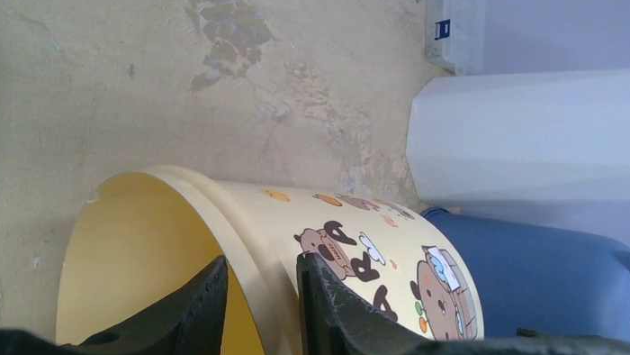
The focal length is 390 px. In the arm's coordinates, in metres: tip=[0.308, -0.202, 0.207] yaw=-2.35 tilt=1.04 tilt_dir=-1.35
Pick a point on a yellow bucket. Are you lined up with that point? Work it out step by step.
Yellow bucket: at (145, 246)
Where the gripper would land, going straight down: (267, 260)
Offset right in the picture: about 0.006 m (as if seen from straight overhead; perspective puts the point's pixel left of the landing spot)
Offset up in the picture: about -0.010 m (as if seen from straight overhead; perspective puts the point's pixel above the landing spot)
Picture right, in the arm's axes = (cos(yaw), sin(yaw)) = (cos(-2.35), sin(-2.35)) = (-0.703, -0.711)
Picture up, in the arm's axes = (-sin(yaw), cos(yaw)) = (0.711, -0.703)
Move = offset right * picture right + offset up * picture up = 0.006 * (-0.703, -0.711) + (-0.010) * (0.711, -0.703) = (-0.011, 0.003) m
Target = tip + move = (0.308, -0.202) + (-0.011, 0.003) = (0.297, -0.199) m
Distance to move = sqrt((-0.011)^2 + 0.003^2) = 0.011 m
Lined up (within 0.02 m)? 0.011 < 0.02, so yes
